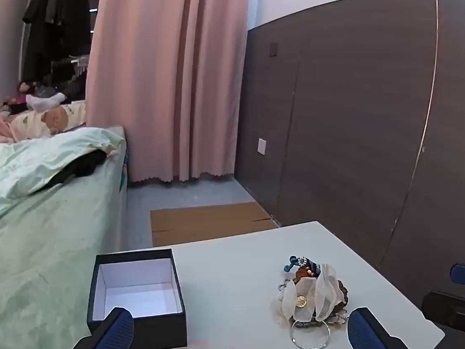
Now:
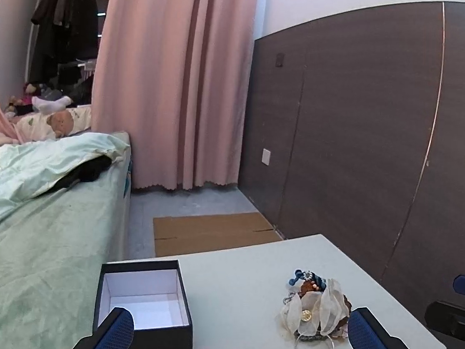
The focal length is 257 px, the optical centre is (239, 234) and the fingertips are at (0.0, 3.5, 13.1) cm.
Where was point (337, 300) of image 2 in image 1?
[332, 286]
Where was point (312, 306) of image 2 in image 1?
[307, 292]
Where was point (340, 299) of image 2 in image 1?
[335, 284]
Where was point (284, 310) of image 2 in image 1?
[279, 297]
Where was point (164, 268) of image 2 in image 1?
[158, 257]
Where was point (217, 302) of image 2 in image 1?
[212, 291]
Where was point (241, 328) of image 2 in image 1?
[236, 315]
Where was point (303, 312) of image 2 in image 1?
[297, 298]
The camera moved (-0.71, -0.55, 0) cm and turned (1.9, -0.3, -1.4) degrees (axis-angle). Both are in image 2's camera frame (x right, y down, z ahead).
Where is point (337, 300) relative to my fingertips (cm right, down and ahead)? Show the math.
In image 1: (332, 286)
Lens distortion: small
Without the rotation = (332, 286) rotated by (-1.9, 0.3, 1.4) degrees = (333, 297)
Disparity in x = 333 - 337 = -4 px, too small to triangulate
Depth ≈ 29.8 cm
Right of the camera ≈ 12.3 cm
Down from the camera ≈ 8.3 cm
Offset = (right, down, depth) - fingertips = (12.3, 8.3, 29.8) - (0.0, 3.5, 13.1) = (12.3, 4.8, 16.7) cm
Would the fingertips close on that exact spot? no
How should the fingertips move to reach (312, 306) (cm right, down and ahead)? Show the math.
In image 1: (307, 292)
Lens distortion: small
Without the rotation = (307, 292) rotated by (-1.9, 0.3, 1.4) degrees = (307, 303)
Disparity in x = 307 - 312 = -5 px, too small to triangulate
Depth ≈ 31.3 cm
Right of the camera ≈ 9.4 cm
Down from the camera ≈ 9.3 cm
Offset = (right, down, depth) - fingertips = (9.4, 9.3, 31.3) - (0.0, 3.5, 13.1) = (9.4, 5.8, 18.2) cm
Would the fingertips close on that exact spot? no
